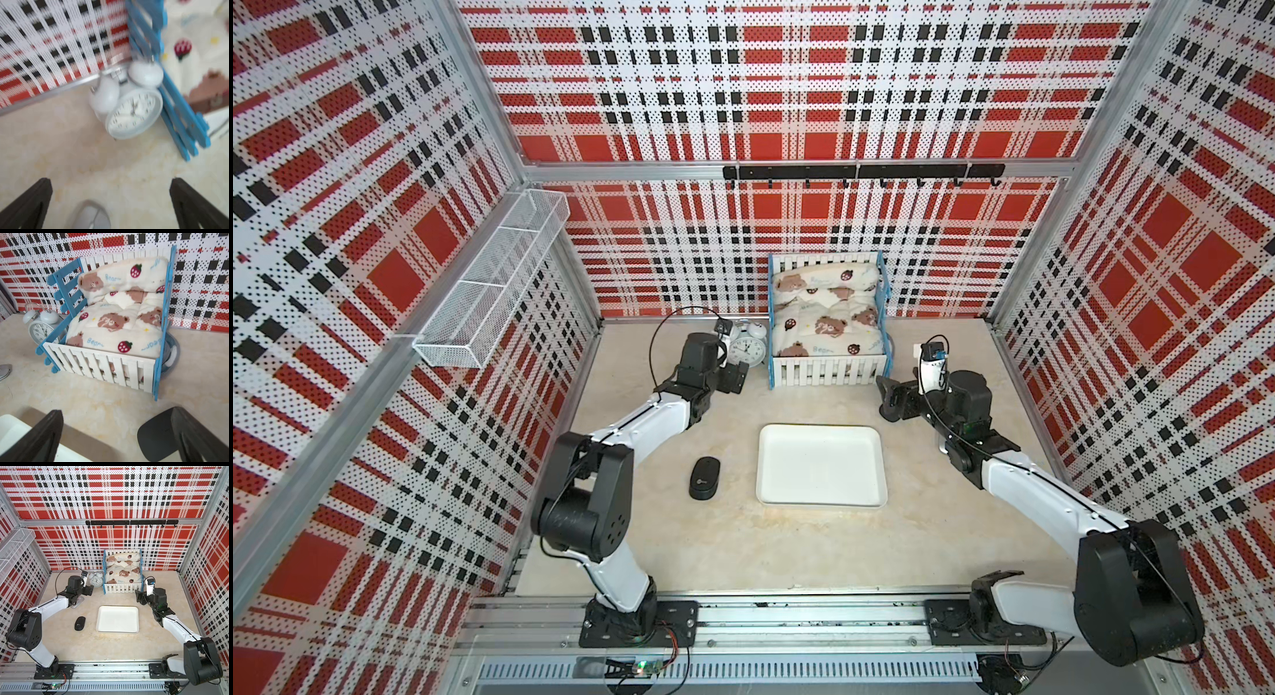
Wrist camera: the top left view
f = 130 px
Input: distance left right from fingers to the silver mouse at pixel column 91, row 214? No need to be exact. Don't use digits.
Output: three centimetres left
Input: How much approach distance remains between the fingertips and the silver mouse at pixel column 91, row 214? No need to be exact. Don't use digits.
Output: six centimetres
